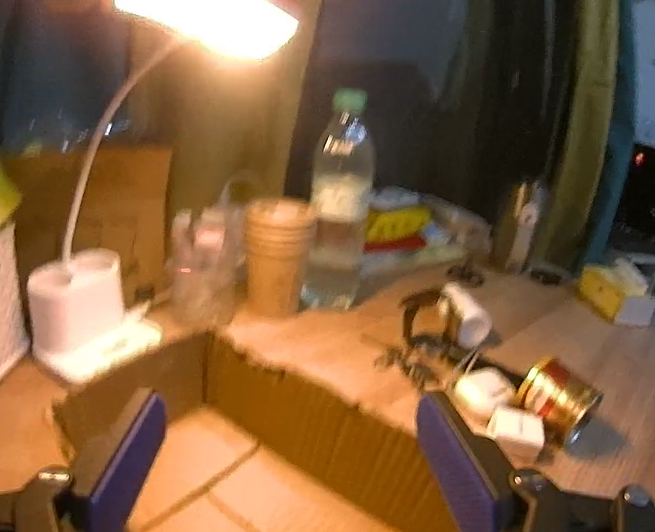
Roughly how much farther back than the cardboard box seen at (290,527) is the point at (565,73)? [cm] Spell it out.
eighty-five centimetres
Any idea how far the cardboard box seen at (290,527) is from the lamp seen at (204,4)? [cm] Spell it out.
thirty centimetres
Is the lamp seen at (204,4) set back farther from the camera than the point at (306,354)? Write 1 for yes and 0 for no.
0
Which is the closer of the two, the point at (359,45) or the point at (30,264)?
the point at (30,264)
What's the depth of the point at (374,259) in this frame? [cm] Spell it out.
fifty-nine centimetres
